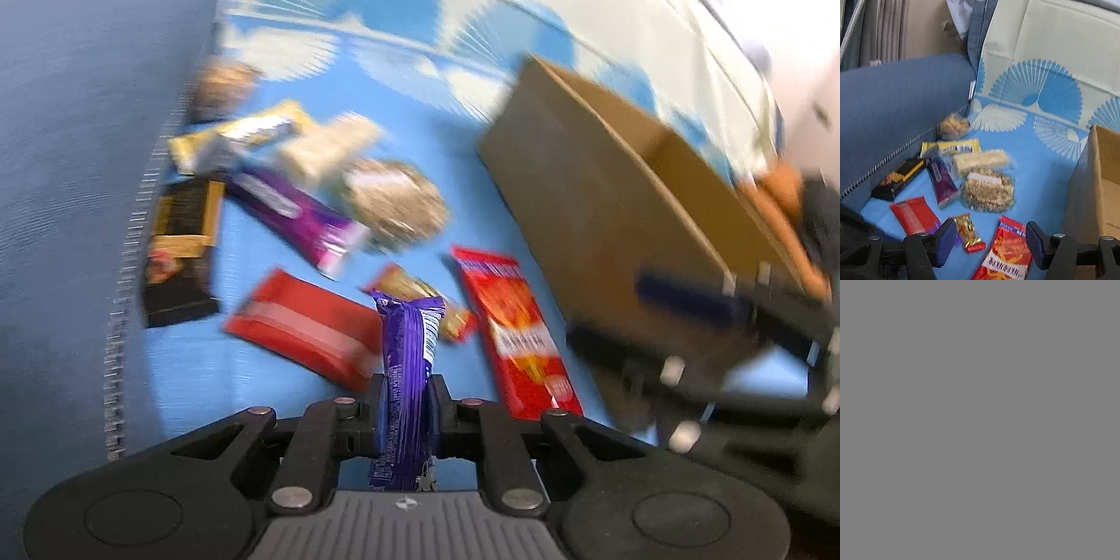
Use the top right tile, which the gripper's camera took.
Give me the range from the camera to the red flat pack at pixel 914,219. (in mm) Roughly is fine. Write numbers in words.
two hundred eighty-two millimetres

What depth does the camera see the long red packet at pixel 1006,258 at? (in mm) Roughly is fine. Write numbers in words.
two hundred sixty-three millimetres

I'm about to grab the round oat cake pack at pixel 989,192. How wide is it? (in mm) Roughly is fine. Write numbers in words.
eighty-four millimetres

